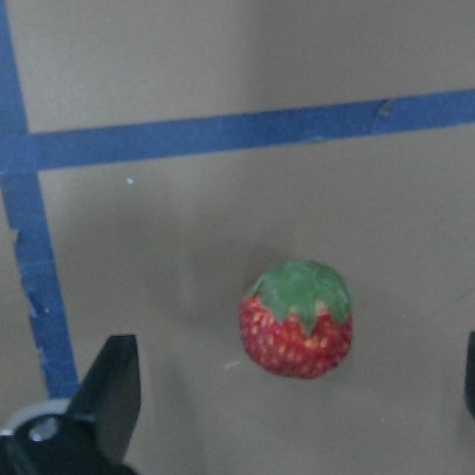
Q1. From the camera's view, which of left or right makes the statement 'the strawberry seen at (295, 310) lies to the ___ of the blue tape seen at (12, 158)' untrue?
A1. Left

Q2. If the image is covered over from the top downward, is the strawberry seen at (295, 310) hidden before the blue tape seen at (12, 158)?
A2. No

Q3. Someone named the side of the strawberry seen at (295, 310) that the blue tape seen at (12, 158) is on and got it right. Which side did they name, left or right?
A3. Left

